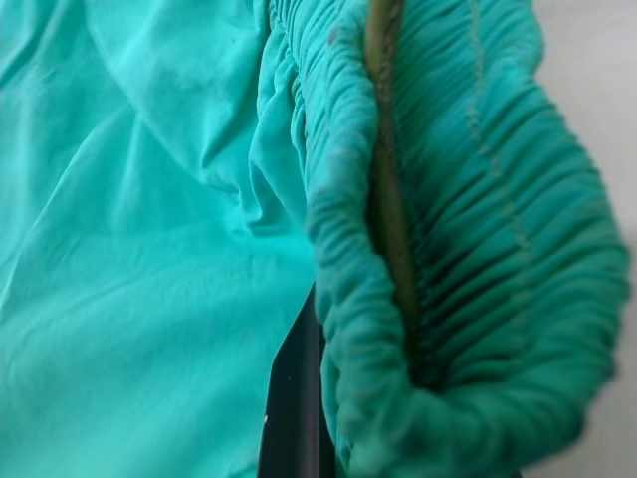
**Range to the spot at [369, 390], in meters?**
About 0.063 meters.

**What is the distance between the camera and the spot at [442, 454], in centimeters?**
It's 6.3 centimeters away.

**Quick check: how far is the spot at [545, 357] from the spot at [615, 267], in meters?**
Just about 0.029 meters.

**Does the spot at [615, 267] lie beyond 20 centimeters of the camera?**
No

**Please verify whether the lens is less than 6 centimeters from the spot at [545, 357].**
No

